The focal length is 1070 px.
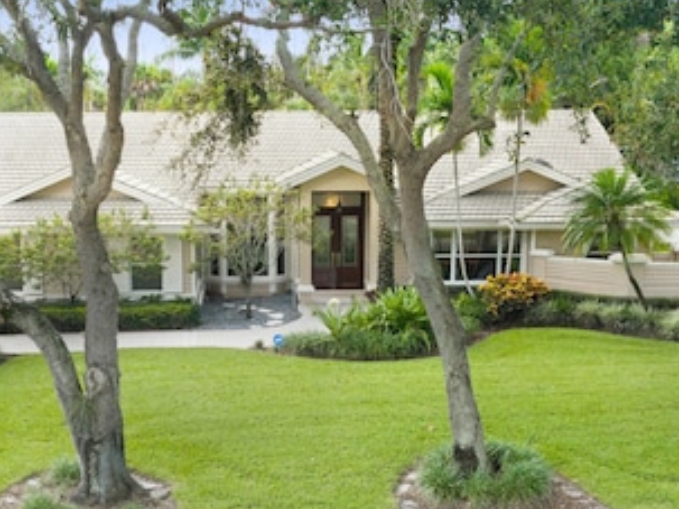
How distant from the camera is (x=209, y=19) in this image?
36.7 feet

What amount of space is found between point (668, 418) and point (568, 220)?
9.53 metres

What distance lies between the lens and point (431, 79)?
2333 cm

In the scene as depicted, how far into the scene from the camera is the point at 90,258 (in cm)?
1120

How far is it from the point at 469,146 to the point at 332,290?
5.28m

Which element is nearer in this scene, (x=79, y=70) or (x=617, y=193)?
(x=79, y=70)

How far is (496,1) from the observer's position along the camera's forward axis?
9.60 meters

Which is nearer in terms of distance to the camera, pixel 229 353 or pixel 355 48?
pixel 355 48

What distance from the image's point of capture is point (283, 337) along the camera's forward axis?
767 inches

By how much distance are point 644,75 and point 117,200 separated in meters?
12.8

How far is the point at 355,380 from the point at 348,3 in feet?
24.8

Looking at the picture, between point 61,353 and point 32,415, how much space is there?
373cm

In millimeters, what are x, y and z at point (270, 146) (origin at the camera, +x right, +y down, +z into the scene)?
(-1755, -2674, 26966)

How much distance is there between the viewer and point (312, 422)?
47.1 feet

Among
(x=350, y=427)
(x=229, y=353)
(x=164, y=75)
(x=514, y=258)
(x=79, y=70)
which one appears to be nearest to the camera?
(x=79, y=70)

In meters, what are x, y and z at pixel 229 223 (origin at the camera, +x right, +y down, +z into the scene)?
(-2.33, -0.66, 22.58)

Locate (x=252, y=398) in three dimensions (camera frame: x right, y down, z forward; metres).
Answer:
(-1.29, 2.12, 15.66)

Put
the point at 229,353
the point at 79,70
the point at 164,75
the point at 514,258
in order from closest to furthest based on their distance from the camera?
the point at 79,70 → the point at 229,353 → the point at 514,258 → the point at 164,75

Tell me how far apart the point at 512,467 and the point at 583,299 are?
11.7 m

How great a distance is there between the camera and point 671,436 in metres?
13.9

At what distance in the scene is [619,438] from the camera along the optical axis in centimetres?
1384

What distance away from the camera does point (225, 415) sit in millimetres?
14721

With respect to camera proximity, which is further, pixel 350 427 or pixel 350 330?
pixel 350 330
